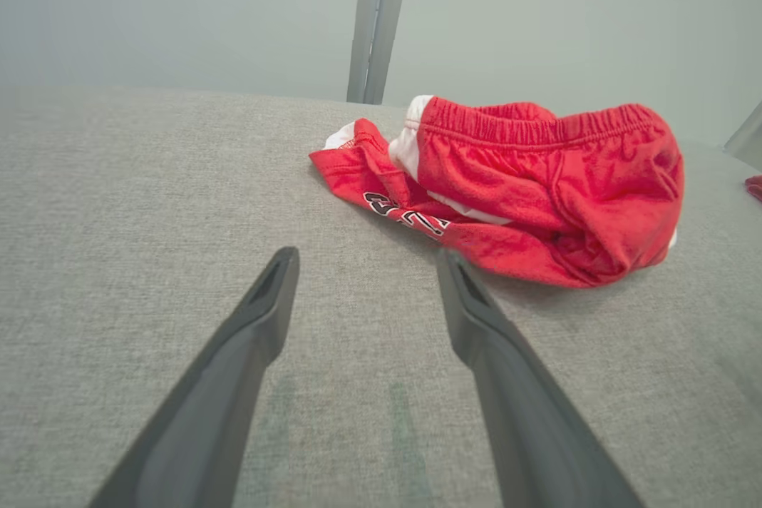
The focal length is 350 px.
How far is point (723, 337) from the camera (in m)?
0.194
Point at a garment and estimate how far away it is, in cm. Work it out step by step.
Location: (528, 187)
Edge pixels: (327, 184), (682, 200)
Span in the image = √((682 − 327)² + (200 − 184)²) = 355 px
Actual span ≈ 19.2 cm
Distance from the camera = focal length × actual span / span in the image = 350 × 19.2 / 355 = 18.9 cm
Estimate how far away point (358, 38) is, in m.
0.600
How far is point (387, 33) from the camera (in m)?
0.603
